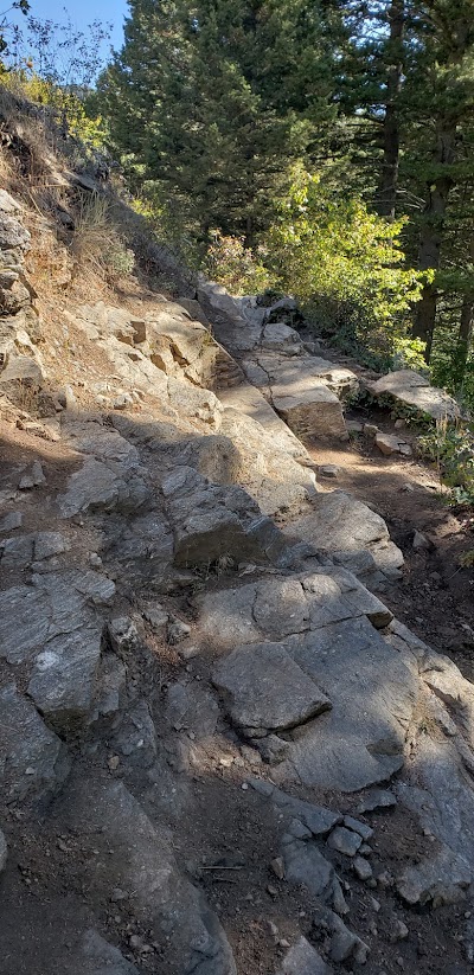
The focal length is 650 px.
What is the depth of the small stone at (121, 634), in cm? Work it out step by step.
Opposite edges: (119, 616), (127, 651)
Real size ≈ 17.9 cm
Size in pixels = √((127 − 119)² + (651 − 616)²) = 36 px
Depth = focal length × real size / size in pixels = 650 × 17.9 / 36 = 323.2 cm
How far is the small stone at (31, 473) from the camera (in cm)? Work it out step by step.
Opposite edges: (33, 462), (32, 489)
Real size ≈ 16.4 cm
Size in pixels = √((33 − 32)² + (489 − 462)²) = 27 px
Depth = focal length × real size / size in pixels = 650 × 16.4 / 27 = 394.8 cm
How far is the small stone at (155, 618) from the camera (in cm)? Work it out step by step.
Opposite edges: (156, 604), (156, 632)
Real size ≈ 15.0 cm
Size in pixels = 632 − 604 = 28 px
Depth = focal length × real size / size in pixels = 650 × 15.0 / 28 = 348.2 cm
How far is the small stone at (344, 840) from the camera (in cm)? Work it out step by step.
Opposite edges: (330, 834), (359, 848)
Real size ≈ 14.1 cm
Size in pixels = √((359 − 330)² + (848 − 834)²) = 32 px
Depth = focal length × real size / size in pixels = 650 × 14.1 / 32 = 286.4 cm
